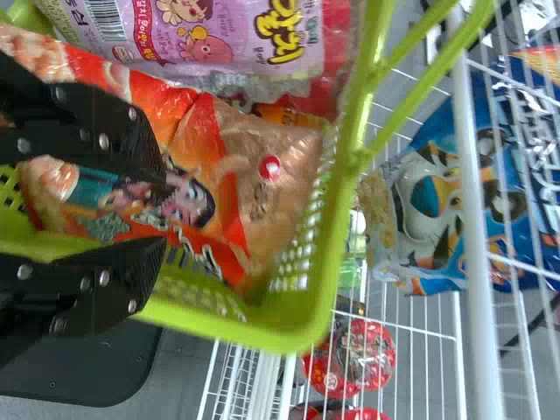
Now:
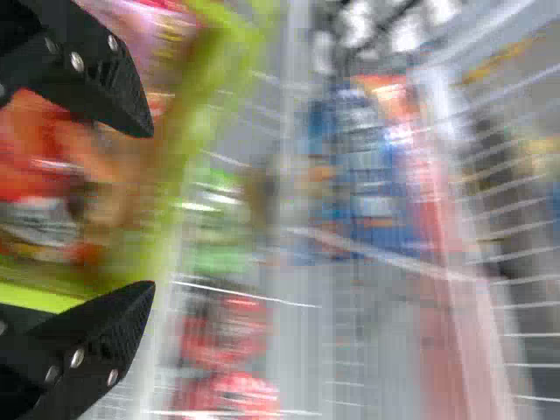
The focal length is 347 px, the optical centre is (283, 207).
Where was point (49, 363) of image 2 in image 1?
on the gripper
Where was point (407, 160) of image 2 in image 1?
out of view
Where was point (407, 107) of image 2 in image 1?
out of view
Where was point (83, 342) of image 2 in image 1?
on the gripper
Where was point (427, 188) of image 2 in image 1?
out of view
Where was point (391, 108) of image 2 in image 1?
out of view
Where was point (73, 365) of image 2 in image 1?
on the gripper
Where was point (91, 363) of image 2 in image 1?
on the gripper
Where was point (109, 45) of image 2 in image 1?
on the gripper
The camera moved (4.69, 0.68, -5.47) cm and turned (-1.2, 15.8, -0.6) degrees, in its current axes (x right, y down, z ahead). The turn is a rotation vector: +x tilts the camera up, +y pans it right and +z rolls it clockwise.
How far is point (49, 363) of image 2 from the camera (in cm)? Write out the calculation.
Match in image 1: it moves with the camera, so can't triangulate
Estimated depth: about 10.5 cm
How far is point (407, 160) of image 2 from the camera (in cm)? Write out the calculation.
Match in image 1: out of view, so can't triangulate
Estimated depth: about 45.8 cm
